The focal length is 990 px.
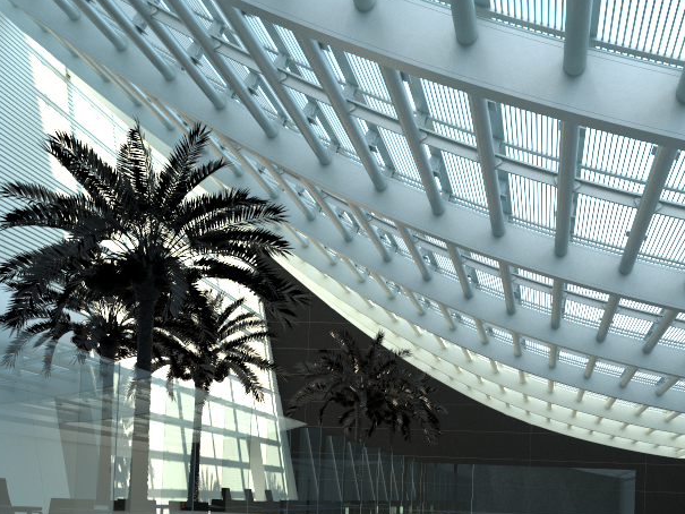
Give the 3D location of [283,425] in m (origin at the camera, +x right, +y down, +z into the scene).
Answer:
(-1.21, 3.39, 19.96)

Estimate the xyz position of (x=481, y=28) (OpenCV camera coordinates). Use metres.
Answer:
(1.19, -1.89, 8.94)

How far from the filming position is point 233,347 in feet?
94.7

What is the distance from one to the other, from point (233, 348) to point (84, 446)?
18.6m

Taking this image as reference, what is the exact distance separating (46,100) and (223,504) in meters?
16.4

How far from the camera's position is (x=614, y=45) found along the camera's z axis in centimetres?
876

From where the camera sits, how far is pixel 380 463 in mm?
31658

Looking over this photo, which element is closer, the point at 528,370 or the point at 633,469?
the point at 528,370

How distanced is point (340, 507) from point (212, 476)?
10345 millimetres

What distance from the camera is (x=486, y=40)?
891 centimetres

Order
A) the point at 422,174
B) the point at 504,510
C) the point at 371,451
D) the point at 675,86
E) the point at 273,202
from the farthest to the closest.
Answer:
the point at 504,510
the point at 371,451
the point at 273,202
the point at 422,174
the point at 675,86

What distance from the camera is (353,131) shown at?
13058 mm

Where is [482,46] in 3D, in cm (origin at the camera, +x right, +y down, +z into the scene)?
(120, -174, 891)

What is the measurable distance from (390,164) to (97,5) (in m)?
5.34

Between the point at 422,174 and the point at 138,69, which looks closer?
the point at 422,174

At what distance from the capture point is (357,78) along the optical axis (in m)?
12.2

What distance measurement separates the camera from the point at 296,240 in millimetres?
28359

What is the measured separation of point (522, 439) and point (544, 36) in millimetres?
37017

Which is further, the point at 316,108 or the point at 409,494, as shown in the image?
the point at 409,494

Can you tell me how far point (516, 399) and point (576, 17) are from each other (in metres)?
31.5

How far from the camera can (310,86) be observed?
1270 cm

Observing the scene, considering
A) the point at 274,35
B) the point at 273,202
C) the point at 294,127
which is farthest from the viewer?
the point at 273,202

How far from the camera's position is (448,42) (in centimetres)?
897
